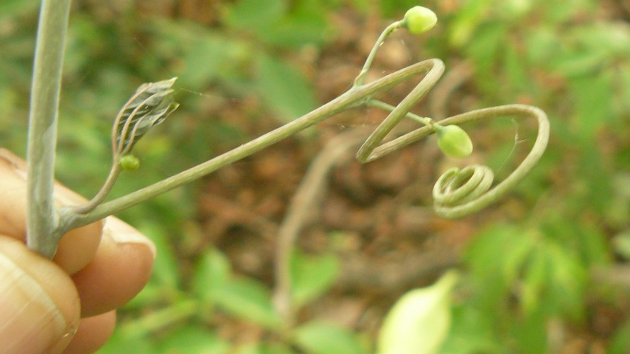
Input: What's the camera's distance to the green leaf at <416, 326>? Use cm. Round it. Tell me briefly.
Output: I'd estimate 26 cm.
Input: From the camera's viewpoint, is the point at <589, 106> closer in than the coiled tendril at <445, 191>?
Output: No.
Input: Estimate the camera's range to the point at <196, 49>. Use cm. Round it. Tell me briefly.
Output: 35 cm.
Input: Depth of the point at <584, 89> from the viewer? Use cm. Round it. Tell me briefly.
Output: Maybe 33 cm.
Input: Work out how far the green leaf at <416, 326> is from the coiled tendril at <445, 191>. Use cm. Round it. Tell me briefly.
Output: 14 cm or so.
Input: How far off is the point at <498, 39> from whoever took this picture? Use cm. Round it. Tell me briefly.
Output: That's 37 cm.
